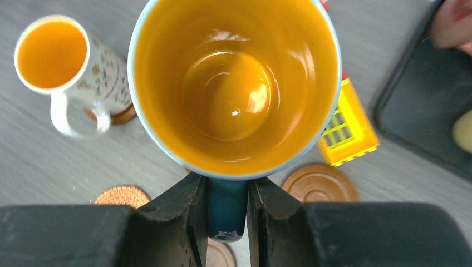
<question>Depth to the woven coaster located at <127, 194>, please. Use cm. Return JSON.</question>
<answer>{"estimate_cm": 35.5}</answer>
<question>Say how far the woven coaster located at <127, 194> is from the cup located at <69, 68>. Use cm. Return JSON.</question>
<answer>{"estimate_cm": 18.8}</answer>
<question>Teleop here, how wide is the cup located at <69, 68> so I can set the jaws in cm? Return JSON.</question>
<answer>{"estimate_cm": 9.0}</answer>
